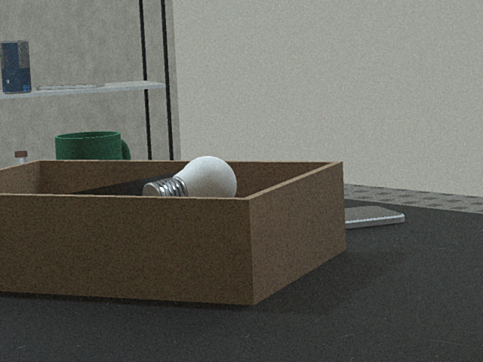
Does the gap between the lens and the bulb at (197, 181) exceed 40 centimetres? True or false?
true
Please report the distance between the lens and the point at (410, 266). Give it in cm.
98.3 centimetres
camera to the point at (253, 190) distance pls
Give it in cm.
108.2 centimetres
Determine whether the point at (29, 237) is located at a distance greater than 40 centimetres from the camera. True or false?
true
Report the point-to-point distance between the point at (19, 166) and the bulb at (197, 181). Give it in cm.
23.2 centimetres
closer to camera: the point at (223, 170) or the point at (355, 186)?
the point at (223, 170)
